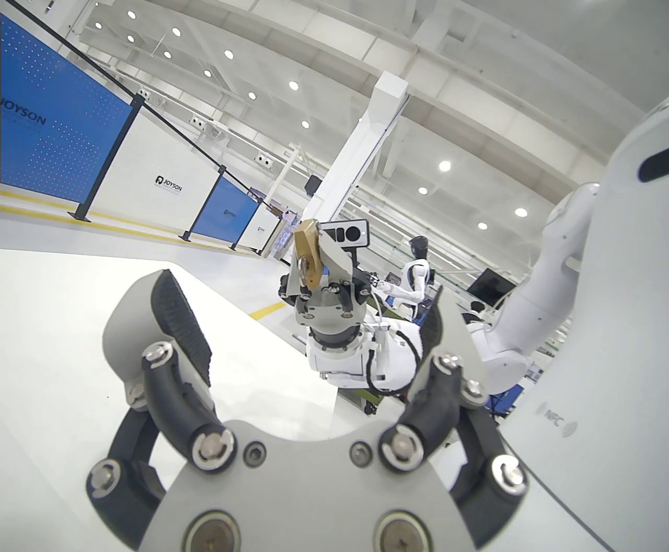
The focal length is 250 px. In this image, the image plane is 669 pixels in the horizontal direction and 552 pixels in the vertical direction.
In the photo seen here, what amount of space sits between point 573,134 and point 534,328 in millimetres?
6281

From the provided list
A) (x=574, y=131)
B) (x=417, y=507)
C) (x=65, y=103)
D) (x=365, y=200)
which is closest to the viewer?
(x=417, y=507)

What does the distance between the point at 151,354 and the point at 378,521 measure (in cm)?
8.4

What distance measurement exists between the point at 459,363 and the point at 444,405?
0.021 meters

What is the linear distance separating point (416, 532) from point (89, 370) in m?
0.378

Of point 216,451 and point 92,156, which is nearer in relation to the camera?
point 216,451

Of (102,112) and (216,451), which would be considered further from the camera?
(102,112)

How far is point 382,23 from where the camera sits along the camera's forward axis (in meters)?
4.520

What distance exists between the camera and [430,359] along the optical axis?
0.093 meters

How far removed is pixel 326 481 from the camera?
0.194 ft

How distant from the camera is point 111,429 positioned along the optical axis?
0.241 metres

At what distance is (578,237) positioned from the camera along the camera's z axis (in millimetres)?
376

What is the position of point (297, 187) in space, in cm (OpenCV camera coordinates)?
(-51.7, -251.7, 690.0)

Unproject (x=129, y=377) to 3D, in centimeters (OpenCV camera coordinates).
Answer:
(-6.8, 3.6, 8.8)

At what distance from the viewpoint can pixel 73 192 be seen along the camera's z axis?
1.951 m

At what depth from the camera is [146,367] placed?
83mm

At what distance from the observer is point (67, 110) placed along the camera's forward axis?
5.218 ft

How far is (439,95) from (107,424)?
6.011 m

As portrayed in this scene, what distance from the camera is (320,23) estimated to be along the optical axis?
4.695 meters

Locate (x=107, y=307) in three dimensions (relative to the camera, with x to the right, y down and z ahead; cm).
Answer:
(-34.8, 4.8, 40.1)

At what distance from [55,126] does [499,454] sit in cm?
267.9

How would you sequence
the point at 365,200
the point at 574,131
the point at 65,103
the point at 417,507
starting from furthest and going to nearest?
the point at 365,200
the point at 574,131
the point at 65,103
the point at 417,507

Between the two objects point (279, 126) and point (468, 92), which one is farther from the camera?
point (279, 126)
